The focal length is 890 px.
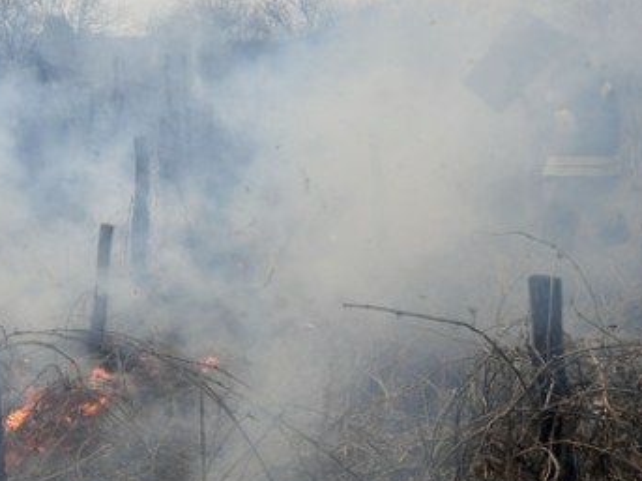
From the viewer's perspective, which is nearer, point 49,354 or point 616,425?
point 616,425

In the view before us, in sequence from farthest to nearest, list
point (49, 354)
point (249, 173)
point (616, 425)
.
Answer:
1. point (249, 173)
2. point (49, 354)
3. point (616, 425)

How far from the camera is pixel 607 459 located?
4.11 meters

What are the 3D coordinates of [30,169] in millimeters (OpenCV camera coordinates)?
(-4508, -1089, 13346)

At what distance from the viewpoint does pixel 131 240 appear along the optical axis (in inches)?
416

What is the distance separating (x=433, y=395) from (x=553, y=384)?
8.99 ft

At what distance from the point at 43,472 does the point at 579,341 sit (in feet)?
9.51

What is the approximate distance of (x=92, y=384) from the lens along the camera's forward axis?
20.6 feet

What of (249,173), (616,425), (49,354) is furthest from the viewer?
(249,173)

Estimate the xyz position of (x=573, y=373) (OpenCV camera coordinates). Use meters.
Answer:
(1.32, 0.70, 5.23)

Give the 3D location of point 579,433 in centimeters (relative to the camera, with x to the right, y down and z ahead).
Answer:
(109, 82, 424)

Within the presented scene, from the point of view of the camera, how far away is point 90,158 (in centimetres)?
1422

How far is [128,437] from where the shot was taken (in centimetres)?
501

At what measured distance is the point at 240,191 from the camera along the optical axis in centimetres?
1425

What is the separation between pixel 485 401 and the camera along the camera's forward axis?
4267 millimetres

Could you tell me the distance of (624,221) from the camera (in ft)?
41.1

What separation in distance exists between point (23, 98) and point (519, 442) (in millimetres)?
12100

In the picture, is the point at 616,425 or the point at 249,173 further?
the point at 249,173

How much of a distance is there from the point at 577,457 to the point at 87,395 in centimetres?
298

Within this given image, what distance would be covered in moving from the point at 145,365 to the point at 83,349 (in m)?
0.67

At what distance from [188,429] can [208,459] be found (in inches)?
19.5

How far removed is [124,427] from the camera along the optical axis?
17.1 ft
